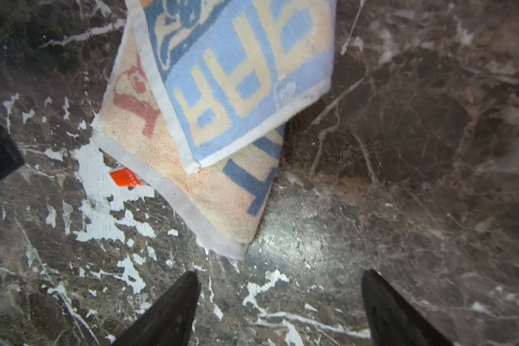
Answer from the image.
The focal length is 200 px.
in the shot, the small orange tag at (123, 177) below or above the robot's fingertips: above
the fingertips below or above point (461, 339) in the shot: above
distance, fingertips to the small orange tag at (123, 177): 16.8 cm
